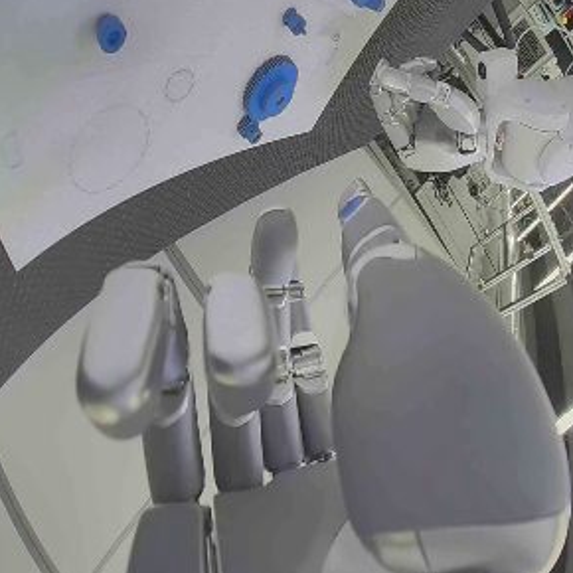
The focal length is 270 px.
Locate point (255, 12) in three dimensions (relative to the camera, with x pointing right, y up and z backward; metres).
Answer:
(-0.033, 0.164, -0.165)

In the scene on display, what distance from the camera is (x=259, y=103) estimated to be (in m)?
0.24

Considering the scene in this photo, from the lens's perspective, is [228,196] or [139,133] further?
[228,196]

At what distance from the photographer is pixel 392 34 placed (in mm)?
307

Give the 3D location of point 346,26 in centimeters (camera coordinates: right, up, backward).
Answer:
(5.2, 23.0, -23.8)

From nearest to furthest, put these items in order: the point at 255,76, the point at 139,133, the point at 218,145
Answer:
the point at 139,133 < the point at 255,76 < the point at 218,145

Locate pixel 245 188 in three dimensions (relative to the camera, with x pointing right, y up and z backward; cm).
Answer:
(-6.6, 12.2, -41.5)

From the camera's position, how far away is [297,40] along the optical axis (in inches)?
8.59

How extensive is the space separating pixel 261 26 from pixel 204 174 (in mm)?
151

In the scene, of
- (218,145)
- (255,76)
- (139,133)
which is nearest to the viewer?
(139,133)

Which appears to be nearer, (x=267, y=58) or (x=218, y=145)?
(x=267, y=58)

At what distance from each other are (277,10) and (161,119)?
113 millimetres

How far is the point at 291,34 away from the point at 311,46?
0.125 feet

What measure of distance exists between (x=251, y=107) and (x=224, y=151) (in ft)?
0.20

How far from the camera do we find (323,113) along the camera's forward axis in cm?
39.3

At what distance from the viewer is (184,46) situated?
0.15 meters

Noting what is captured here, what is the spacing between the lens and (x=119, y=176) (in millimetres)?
199

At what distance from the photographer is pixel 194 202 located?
329 mm

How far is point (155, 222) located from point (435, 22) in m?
0.51

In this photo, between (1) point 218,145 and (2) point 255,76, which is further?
(1) point 218,145

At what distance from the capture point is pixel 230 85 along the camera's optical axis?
21.5cm

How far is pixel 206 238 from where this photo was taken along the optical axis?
43.95 inches

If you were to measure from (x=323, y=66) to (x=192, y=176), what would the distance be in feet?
0.60
